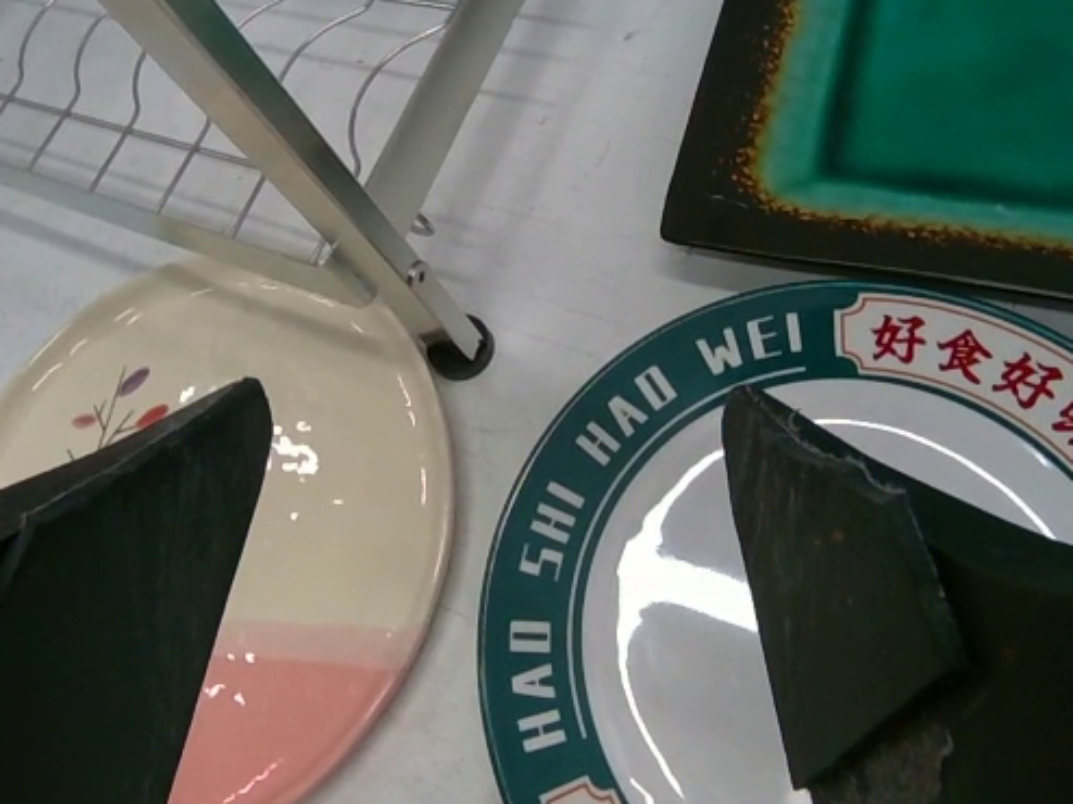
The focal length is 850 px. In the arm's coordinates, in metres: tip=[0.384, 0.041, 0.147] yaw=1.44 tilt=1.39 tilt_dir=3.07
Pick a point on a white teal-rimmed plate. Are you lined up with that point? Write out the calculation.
White teal-rimmed plate: pixel (620, 650)
Spot straight below the gripper: (620, 554)
Error right in the picture ~ -0.001 m
Error up in the picture ~ -0.026 m
Picture right, in the arm's axes = (cos(yaw), sin(yaw)) = (cos(1.44), sin(1.44)) = (0.130, 0.991)
Picture up, in the arm's axes = (-sin(yaw), cos(yaw)) = (-0.991, 0.130)
Move = error right * picture right + error up * picture up = -0.001 * (0.130, 0.991) + (-0.026) * (-0.991, 0.130) = (0.026, -0.004) m
New position = tip + move = (0.384, 0.041) + (0.026, -0.004) = (0.410, 0.037) m
Length of the move = sqrt(0.026**2 + (-0.004)**2) = 0.026 m
Lined up (within 0.02 m)? 0.026 >= 0.02, so no
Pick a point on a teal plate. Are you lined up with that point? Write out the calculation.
Teal plate: pixel (961, 81)
Spot straight below the gripper: (620, 554)
Error right in the picture ~ 0.124 m
Error up in the picture ~ 0.147 m
Picture right, in the arm's axes = (cos(yaw), sin(yaw)) = (cos(1.44), sin(1.44)) = (0.130, 0.991)
Picture up, in the arm's axes = (-sin(yaw), cos(yaw)) = (-0.991, 0.130)
Move = error right * picture right + error up * picture up = 0.124 * (0.130, 0.991) + 0.147 * (-0.991, 0.130) = (-0.130, 0.142) m
New position = tip + move = (0.384, 0.041) + (-0.130, 0.142) = (0.254, 0.183) m
Length of the move = sqrt((-0.130)**2 + 0.142**2) = 0.193 m
Lined up (within 0.02 m)? 0.193 >= 0.02, so no
